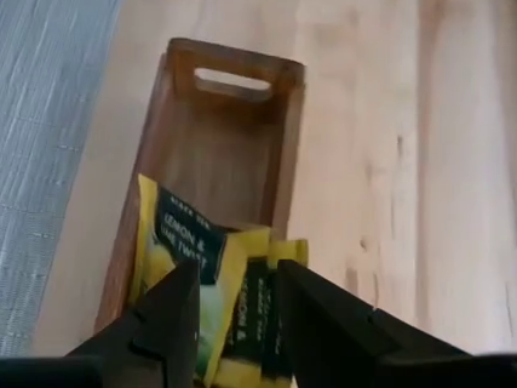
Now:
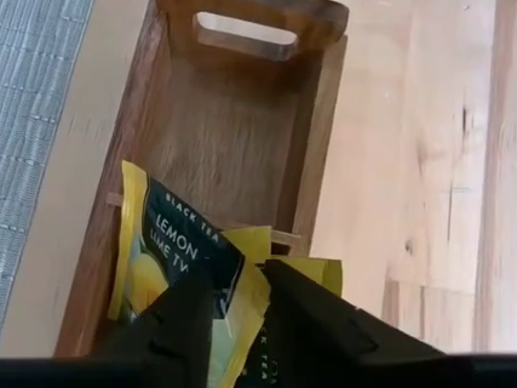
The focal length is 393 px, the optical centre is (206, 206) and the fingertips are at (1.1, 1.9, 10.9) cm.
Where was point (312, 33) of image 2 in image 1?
[280, 82]
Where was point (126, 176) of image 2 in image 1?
[142, 186]
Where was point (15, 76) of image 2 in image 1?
[45, 114]
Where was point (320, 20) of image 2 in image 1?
[285, 73]
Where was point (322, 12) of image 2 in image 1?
[286, 68]
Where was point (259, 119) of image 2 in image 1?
[243, 144]
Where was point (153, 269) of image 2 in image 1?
[164, 256]
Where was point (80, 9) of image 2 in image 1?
[97, 59]
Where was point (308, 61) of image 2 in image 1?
[277, 102]
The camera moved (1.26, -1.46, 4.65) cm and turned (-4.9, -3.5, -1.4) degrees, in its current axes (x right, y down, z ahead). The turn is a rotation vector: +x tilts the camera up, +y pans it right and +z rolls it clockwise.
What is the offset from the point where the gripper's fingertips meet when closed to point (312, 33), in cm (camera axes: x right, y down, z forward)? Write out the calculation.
In image 1: (280, 82)
Lens distortion: small, but the shift is too small to rely on once the turn is undone
Estimated depth ≈ 14.5 cm
Right of the camera = (x - centre x) * depth / focal length = (312 - 206) * 14.5 / 393 = 3.9 cm
Down from the camera = (y - centre y) * depth / focal length = (33 - 206) * 14.5 / 393 = -6.4 cm
Offset = (right, down, depth) - fingertips = (3.9, -6.4, 14.5) - (1.1, 1.9, 10.9) = (2.8, -8.3, 3.6) cm
Between the fingers? no
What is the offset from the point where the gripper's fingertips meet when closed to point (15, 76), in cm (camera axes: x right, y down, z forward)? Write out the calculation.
In image 1: (45, 114)
Lens distortion: small
With the camera's turn undone = (45, 114) rotated by (4.9, 3.5, 1.4) degrees = (72, 77)
Shift in x = 72 - 15 = 57 px
Pixels from centre = 72 - 206 = -134 px
Depth = (focal length * move right - pixels from centre * move ahead) / shift = (393 * 1.26 - (-134) * 4.65) / 57 = (495.18 - (-623.1)) / 57 = 1118.28 / 57 = 19.6 cm
Right of the camera ≈ -9.7 cm
Down from the camera ≈ -6.5 cm
Offset = (right, down, depth) - fingertips = (-9.7, -6.5, 19.6) - (1.1, 1.9, 10.9) = (-10.8, -8.4, 8.7) cm
Between the fingers? no
